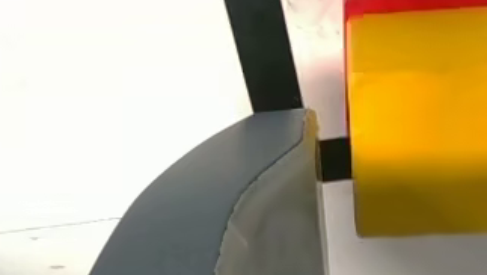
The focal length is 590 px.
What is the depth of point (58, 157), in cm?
22.2
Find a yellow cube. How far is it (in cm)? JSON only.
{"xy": [451, 86], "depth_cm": 11.8}
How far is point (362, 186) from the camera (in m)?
0.129
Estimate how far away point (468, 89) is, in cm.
11.8
